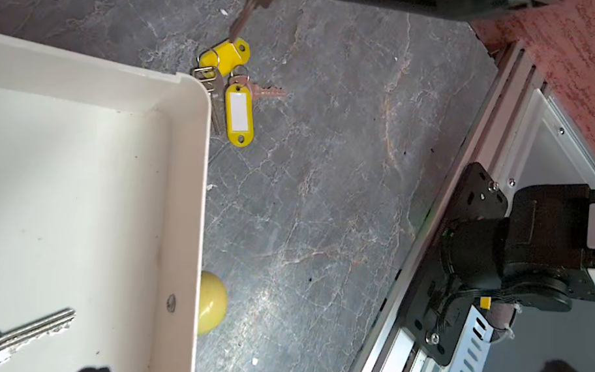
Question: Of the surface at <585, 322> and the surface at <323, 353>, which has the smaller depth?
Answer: surface at <323, 353>

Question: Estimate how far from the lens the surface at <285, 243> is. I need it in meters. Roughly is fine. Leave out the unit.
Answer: 0.37

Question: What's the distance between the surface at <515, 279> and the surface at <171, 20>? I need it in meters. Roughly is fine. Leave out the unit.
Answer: 0.34

